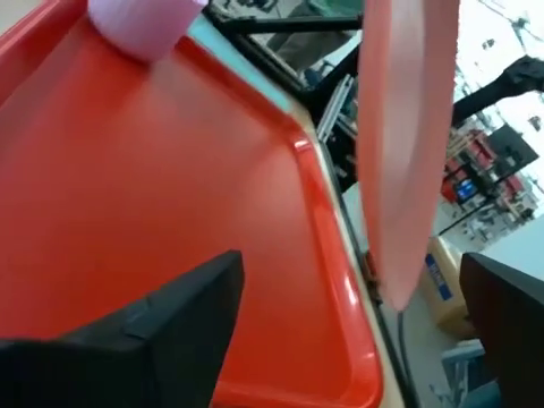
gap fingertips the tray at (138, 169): 0.254 m
